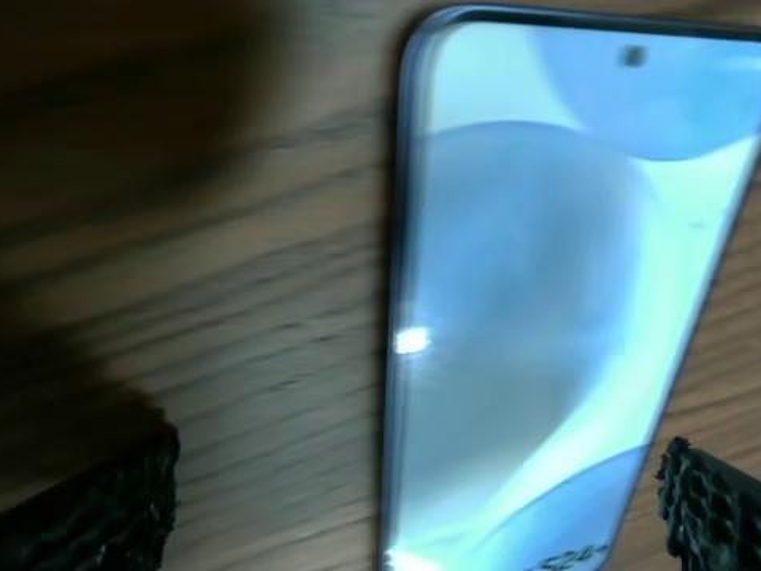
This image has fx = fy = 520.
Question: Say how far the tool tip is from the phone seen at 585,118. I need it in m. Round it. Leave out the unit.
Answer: 0.07

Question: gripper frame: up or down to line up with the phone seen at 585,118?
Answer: up

